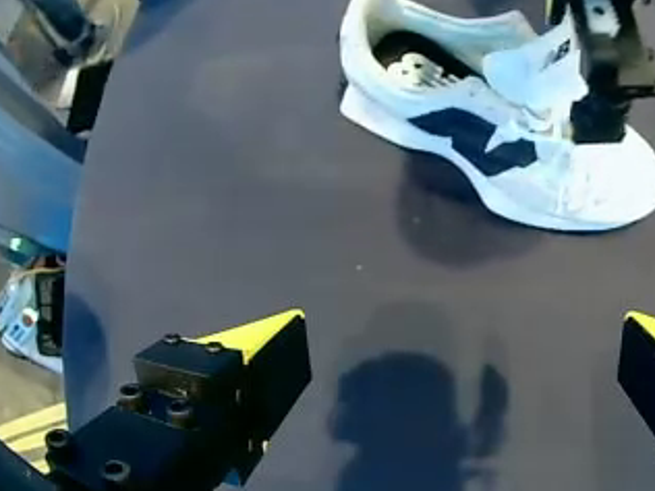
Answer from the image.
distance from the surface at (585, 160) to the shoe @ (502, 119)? 7.6 cm.
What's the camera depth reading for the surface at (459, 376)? 32.1 cm.
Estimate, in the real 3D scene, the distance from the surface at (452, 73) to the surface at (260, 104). 18.4 cm.
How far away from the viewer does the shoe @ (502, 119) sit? 26.4 cm.
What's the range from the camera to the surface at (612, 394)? 29.0 cm.
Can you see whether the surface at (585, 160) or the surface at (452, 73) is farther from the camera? The surface at (452, 73).
